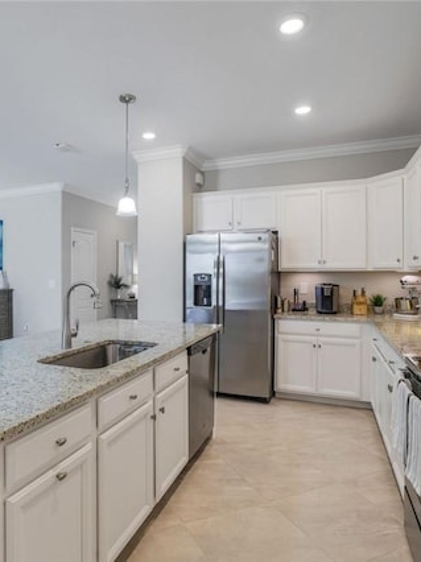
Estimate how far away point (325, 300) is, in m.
3.875
